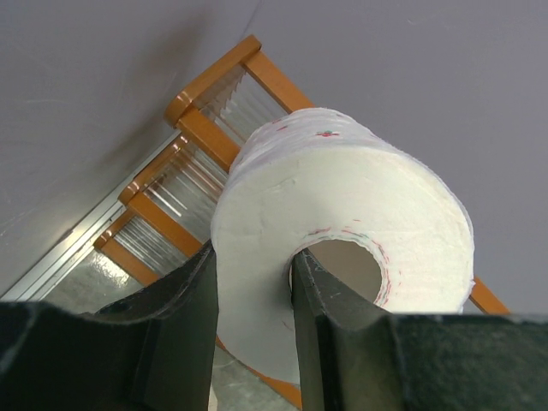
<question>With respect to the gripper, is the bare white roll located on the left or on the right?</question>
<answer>Right, judging by the image.</answer>
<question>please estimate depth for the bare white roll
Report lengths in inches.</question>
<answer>4.5in, roughly.</answer>
